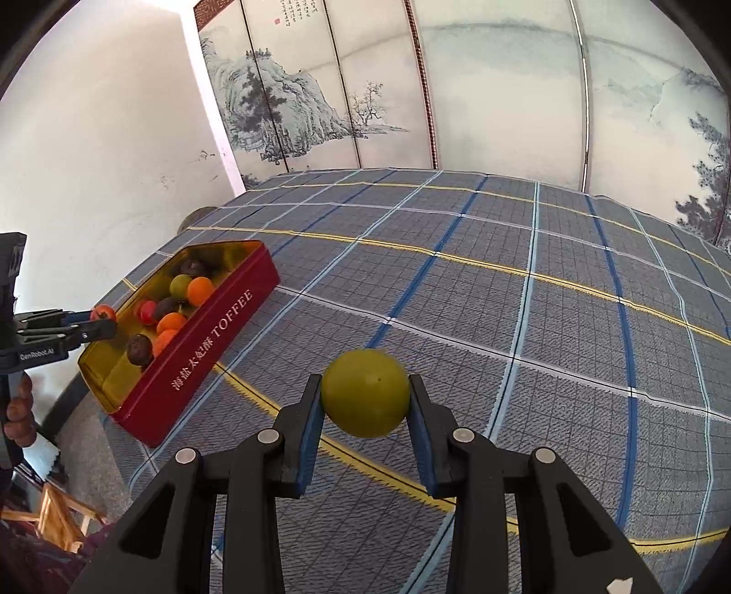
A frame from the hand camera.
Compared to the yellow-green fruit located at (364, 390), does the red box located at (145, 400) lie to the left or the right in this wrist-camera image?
left
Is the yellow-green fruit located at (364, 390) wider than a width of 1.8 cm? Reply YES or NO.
YES.
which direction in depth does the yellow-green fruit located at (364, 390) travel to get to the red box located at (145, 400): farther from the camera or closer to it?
farther
